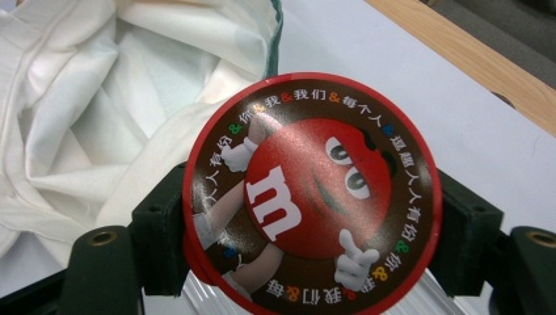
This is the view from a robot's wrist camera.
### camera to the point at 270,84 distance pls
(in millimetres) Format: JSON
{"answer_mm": 80}

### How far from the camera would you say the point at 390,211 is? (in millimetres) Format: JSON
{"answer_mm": 73}

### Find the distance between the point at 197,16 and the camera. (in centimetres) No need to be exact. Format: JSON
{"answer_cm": 27}

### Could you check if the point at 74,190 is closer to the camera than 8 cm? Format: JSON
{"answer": false}

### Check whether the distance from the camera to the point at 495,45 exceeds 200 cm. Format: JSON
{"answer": false}

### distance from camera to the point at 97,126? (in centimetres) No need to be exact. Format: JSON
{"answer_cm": 27}

